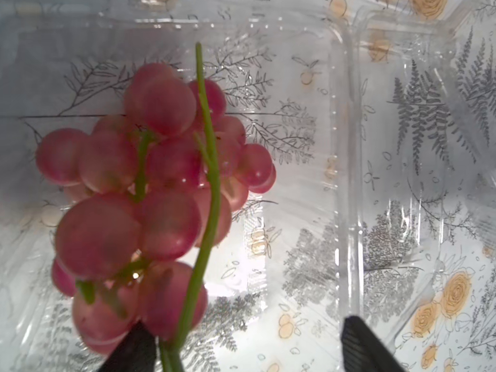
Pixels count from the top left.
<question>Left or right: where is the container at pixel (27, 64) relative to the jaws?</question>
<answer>My answer: left.</answer>
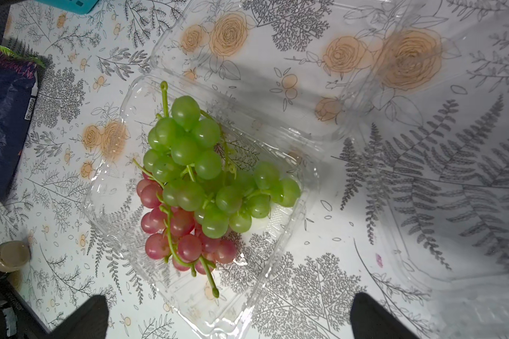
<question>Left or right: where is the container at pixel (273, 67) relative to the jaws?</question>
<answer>My answer: right.</answer>
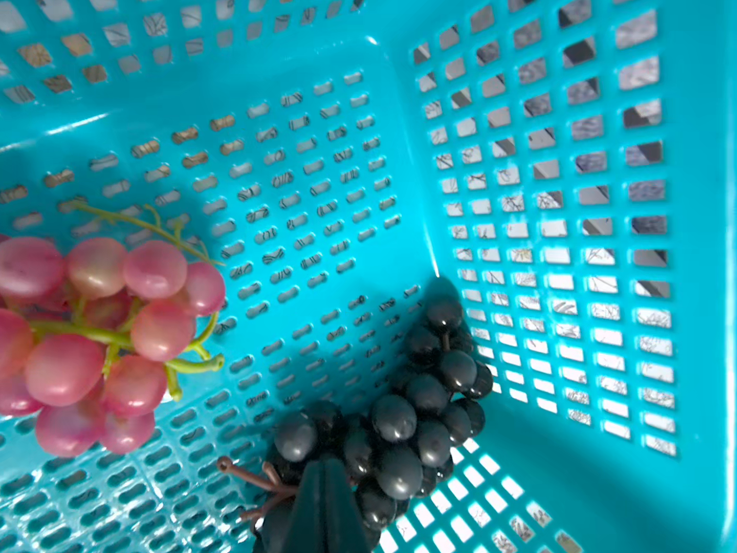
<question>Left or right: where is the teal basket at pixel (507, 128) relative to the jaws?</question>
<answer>My answer: right.</answer>
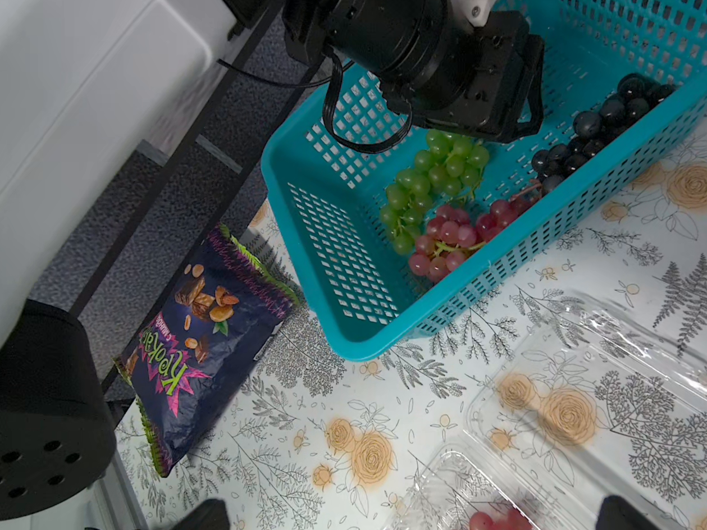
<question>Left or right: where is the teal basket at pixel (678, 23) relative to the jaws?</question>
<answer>My answer: right.</answer>
